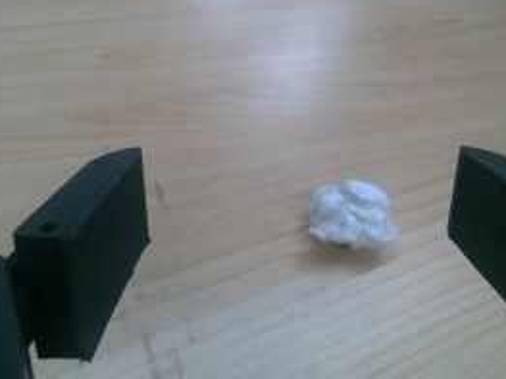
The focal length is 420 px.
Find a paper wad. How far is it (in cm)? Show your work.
Pixel: (353, 212)
Edge pixels: (308, 214), (389, 214)
Apparent size = 389 - 308 = 81 px
Physical size: about 3.6 cm
Distance = focal length * physical size / apparent size = 420 * 3.6 / 81 = 18.7 cm
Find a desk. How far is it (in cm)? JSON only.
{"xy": [233, 41], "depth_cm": 30.6}
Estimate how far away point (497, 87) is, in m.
0.317
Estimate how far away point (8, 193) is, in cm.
19.3
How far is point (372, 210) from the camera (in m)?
0.184
